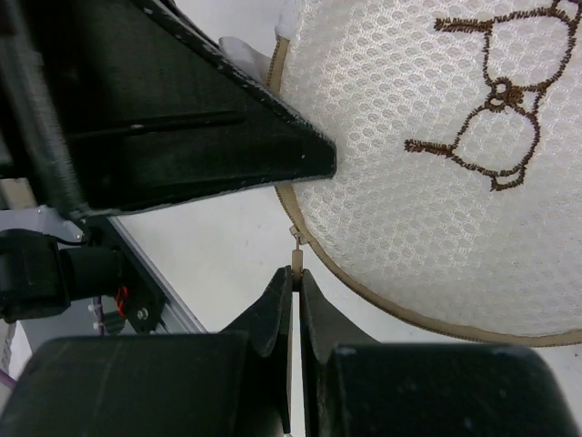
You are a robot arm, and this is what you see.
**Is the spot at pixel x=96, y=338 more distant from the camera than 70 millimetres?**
no

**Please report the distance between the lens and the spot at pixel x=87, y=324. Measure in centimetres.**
53.5 centimetres, roughly.

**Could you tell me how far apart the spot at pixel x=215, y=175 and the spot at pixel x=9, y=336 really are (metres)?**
Straight line: 0.926 metres.

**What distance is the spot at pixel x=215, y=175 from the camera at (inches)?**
That's 4.7 inches.

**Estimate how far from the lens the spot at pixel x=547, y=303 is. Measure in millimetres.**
111 millimetres, roughly.

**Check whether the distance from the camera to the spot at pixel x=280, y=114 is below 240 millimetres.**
yes

